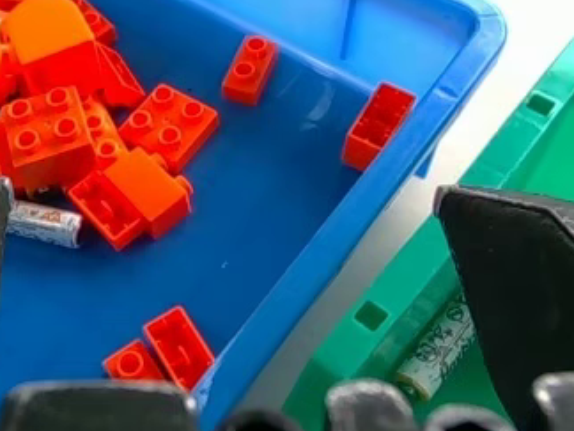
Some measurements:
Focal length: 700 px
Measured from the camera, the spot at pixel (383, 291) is one hundred eighty-nine millimetres away.
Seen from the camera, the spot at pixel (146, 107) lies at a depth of two hundred eighty millimetres.
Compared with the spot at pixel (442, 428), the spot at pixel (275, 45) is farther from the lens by two hundred thirty-nine millimetres.
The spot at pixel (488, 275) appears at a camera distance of ninety-three millimetres.
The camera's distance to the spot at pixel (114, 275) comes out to two hundred forty-seven millimetres.
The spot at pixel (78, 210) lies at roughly two hundred sixty millimetres from the camera.
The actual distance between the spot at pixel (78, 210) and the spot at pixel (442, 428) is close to two hundred twenty-three millimetres.
